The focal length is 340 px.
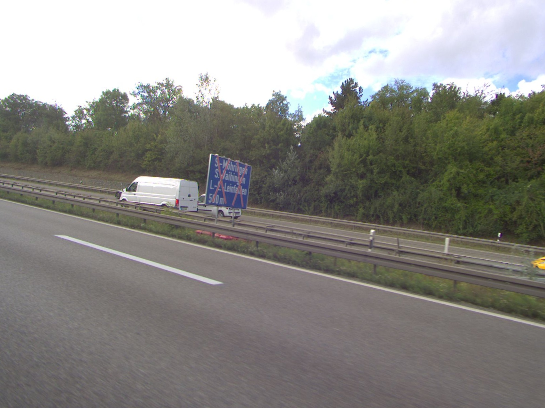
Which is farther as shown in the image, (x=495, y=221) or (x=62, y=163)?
(x=62, y=163)

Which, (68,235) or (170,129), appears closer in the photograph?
(68,235)

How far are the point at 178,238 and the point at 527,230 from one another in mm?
24899

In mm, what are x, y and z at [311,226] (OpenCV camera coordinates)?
(3101, 1726, 26672)

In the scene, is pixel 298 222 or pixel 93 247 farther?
pixel 298 222

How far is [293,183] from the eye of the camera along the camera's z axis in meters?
35.8

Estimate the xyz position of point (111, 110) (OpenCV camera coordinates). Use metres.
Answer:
(-29.29, -16.40, 62.66)

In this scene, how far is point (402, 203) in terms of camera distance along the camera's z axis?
3054 centimetres

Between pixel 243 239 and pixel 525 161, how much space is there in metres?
28.3

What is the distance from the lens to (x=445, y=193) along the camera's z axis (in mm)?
28170

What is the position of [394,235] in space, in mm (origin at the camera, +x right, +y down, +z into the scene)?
(9426, 2369, 25550)

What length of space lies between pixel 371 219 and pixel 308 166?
9604 mm

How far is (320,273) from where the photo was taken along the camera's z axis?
887 cm

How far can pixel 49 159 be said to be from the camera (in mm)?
58644

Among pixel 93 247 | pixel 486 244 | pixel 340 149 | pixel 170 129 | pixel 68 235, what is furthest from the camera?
pixel 170 129

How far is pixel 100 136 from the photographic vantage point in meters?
56.1

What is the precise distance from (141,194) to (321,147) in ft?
70.8

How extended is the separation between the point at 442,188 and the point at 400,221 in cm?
447

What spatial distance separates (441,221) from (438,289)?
21.6 metres

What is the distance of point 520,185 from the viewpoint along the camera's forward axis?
25916mm

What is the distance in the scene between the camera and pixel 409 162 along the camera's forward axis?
31097mm

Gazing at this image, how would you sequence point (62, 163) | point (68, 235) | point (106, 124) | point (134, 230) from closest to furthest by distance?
point (68, 235)
point (134, 230)
point (62, 163)
point (106, 124)

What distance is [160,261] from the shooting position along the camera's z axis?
25.1ft
